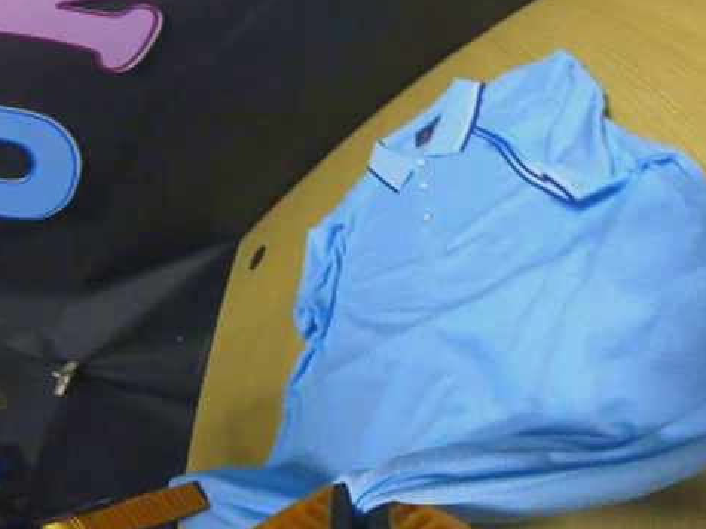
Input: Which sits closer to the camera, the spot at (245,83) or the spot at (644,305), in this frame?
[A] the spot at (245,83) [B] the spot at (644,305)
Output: [B] the spot at (644,305)
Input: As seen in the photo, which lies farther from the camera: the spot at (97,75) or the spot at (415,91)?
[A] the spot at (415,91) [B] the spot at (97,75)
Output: [A] the spot at (415,91)
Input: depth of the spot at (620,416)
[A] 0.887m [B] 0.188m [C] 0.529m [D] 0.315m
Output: [B] 0.188m
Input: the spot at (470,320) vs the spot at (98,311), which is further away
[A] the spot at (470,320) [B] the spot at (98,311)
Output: [B] the spot at (98,311)
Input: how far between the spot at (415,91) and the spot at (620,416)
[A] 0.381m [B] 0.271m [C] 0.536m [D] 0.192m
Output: [C] 0.536m
